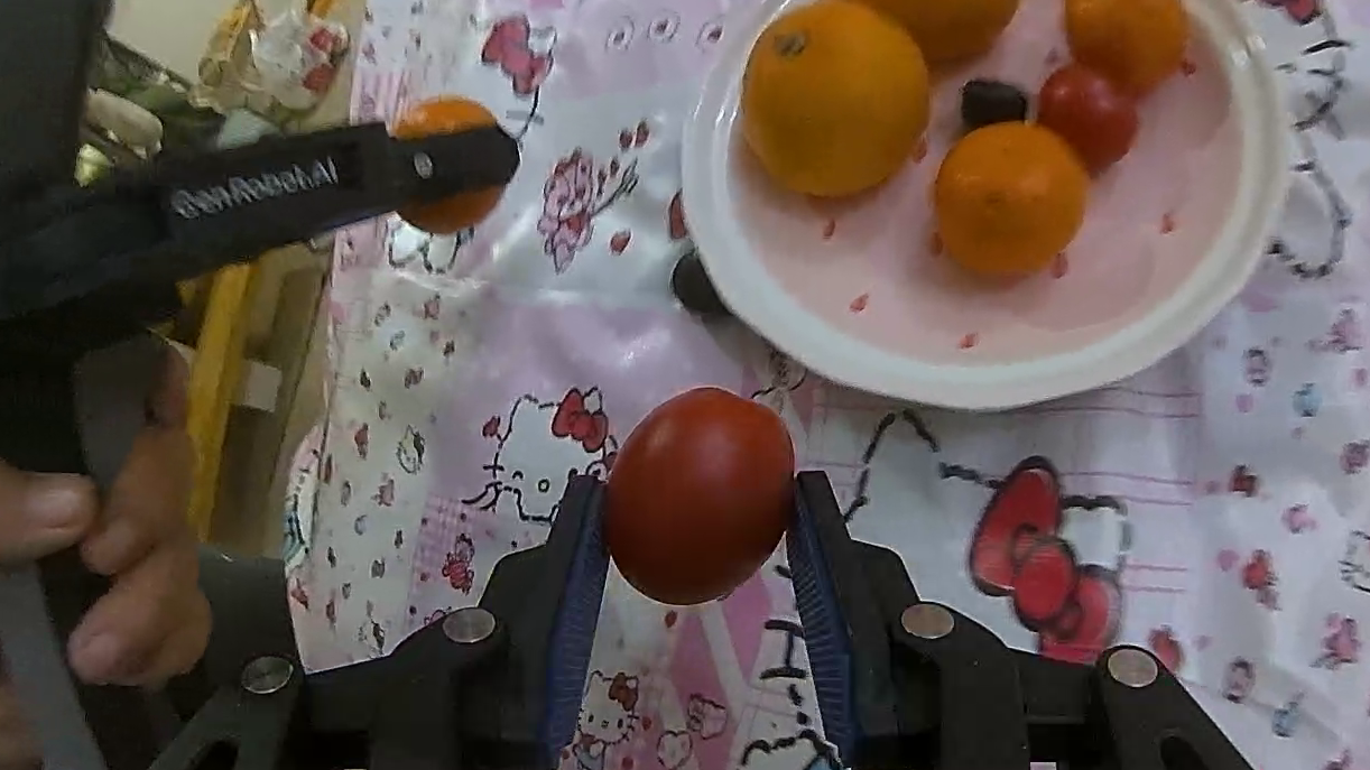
Question: In the picture, is the small dark fruit at <990, 102> further left or further right than the red tomato at <703, 476>? Format: JSON
Answer: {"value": "right"}

Question: Using the plate at <852, 285> as the origin, is the red tomato at <703, 476> up or down along the image's vertical axis? Format: JSON
Answer: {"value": "down"}

Question: If the plate at <852, 285> marks the destination, how far should the small dark fruit at <990, 102> travel left/right, up/down and forward/back as the camera sees it? Use mm. Roughly is fine. Use signs: + is right and up and forward. Format: JSON
Answer: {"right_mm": -44, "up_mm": -57, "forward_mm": 15}

